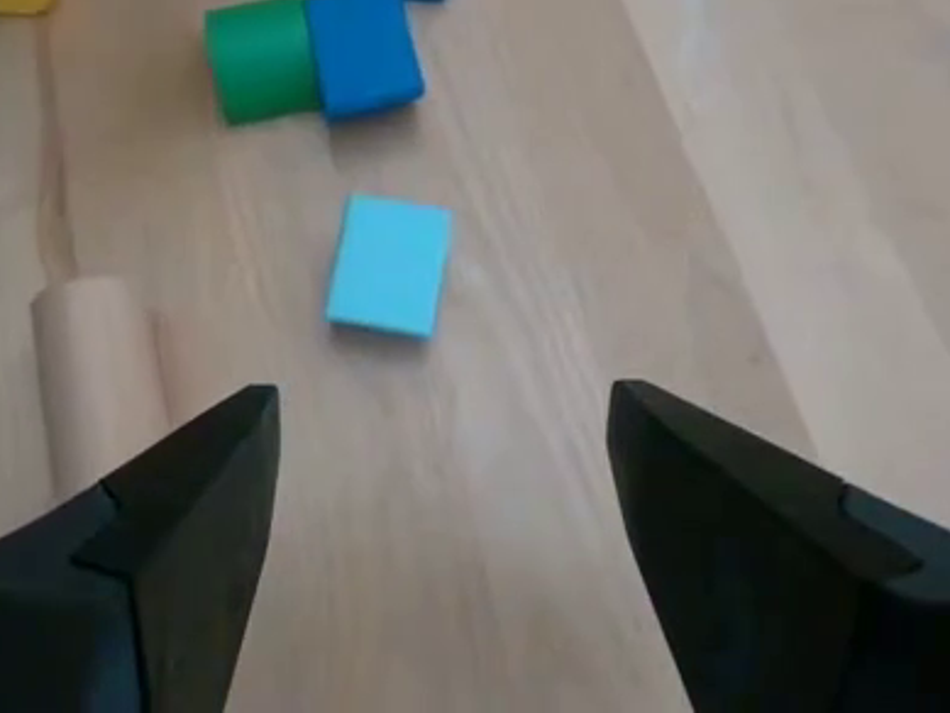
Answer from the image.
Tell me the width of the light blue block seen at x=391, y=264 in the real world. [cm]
2.9 centimeters
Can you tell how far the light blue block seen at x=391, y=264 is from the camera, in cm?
21.2 centimeters
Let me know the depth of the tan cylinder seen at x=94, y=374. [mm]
197 millimeters
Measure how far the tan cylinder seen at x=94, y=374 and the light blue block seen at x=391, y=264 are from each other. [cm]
8.1 centimeters
